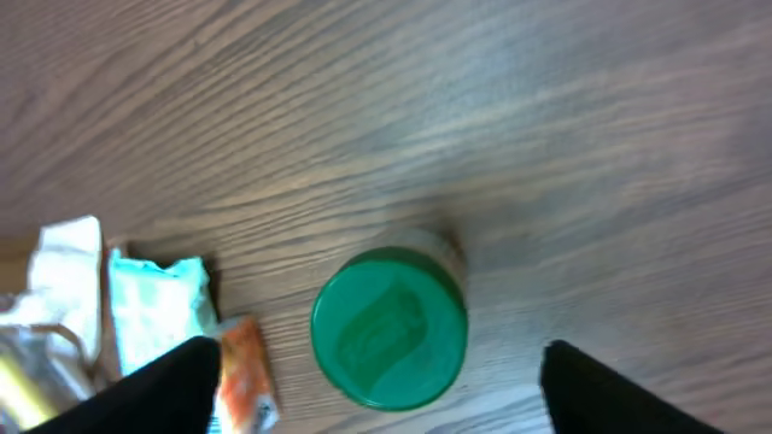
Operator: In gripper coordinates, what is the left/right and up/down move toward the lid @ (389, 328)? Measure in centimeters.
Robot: right 0.2 and down 2.1
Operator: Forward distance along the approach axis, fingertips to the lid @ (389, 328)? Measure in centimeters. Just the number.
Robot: 3.5
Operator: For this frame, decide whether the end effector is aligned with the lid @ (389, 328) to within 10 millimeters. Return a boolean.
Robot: false
